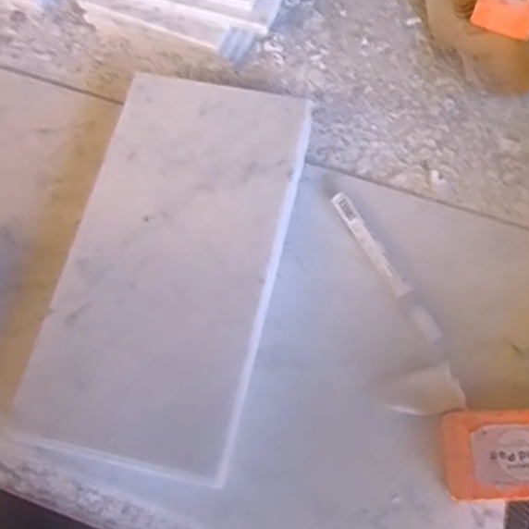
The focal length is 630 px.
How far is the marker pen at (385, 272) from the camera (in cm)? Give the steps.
Opposite edges: (335, 194), (437, 341)
Physical span across the line of sight ≈ 14.2 cm
Apparent span = √((437 - 335)² + (341 - 194)²) = 179 px
Distance = focal length × physical span / apparent span = 630 × 14.2 / 179 = 50.0 cm
